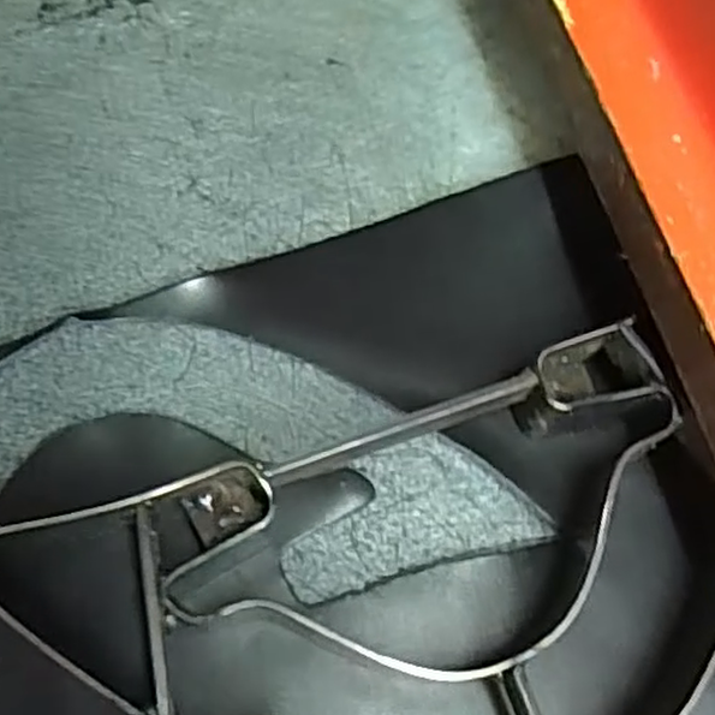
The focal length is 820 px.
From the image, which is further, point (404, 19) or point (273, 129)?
point (404, 19)

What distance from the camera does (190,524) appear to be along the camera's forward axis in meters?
0.25

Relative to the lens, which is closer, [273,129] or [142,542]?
[142,542]

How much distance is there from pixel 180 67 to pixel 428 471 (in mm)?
195

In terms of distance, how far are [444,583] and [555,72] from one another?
18.4 cm

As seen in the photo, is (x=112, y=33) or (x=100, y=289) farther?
(x=112, y=33)

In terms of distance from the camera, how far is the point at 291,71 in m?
0.34

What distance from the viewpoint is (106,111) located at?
0.33 m

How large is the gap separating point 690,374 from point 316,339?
0.406 feet

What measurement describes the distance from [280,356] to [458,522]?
0.08 m

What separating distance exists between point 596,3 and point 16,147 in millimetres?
220

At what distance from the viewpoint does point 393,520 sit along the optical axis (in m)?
0.27

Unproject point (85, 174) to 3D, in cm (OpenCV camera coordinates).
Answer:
(-10.5, -7.1, 31.3)

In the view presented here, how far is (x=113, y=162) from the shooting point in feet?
1.04

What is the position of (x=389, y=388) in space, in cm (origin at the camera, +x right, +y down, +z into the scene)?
(1.1, 1.1, 29.2)

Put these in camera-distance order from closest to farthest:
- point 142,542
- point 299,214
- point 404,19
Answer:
point 142,542 → point 299,214 → point 404,19

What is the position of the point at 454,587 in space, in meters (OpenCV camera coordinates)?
(0.031, 0.074, 0.265)

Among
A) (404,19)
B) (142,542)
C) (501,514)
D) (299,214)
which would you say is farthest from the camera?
(404,19)

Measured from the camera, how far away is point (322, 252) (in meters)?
0.31

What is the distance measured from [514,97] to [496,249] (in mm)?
80

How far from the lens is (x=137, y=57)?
0.34 m

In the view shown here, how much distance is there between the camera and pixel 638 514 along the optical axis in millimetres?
277

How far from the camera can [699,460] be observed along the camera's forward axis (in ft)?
0.88
